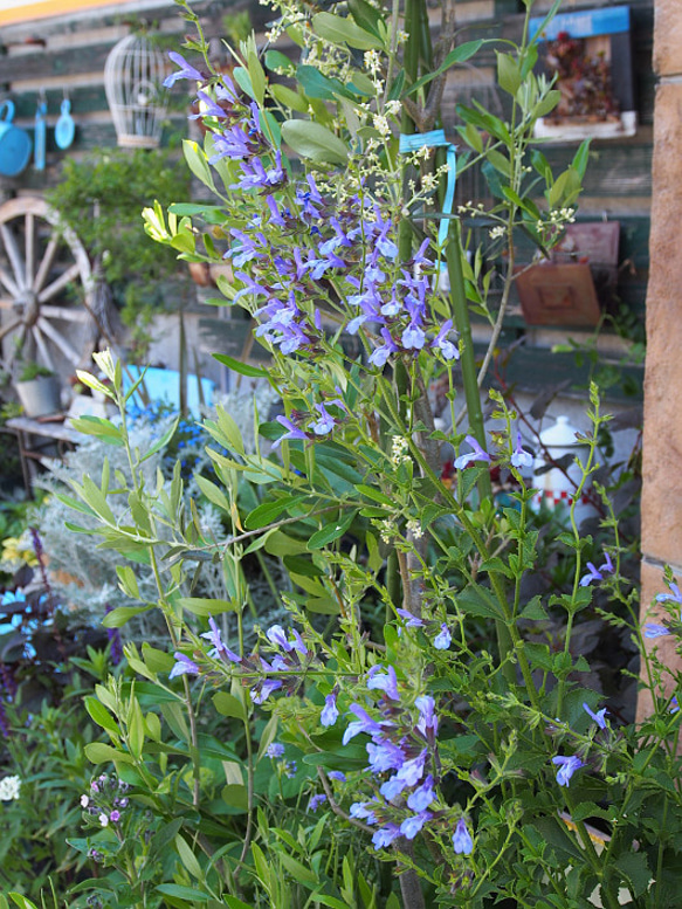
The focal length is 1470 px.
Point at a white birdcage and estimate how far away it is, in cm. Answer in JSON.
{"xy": [136, 91], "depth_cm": 333.6}
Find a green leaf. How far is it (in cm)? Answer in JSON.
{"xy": [449, 62], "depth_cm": 125.7}
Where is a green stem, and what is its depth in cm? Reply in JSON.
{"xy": [467, 350], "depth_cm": 130.9}
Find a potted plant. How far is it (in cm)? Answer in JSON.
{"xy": [38, 390], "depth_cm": 394.7}
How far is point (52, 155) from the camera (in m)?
4.035
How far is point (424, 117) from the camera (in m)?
1.291
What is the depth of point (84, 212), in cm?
337.4
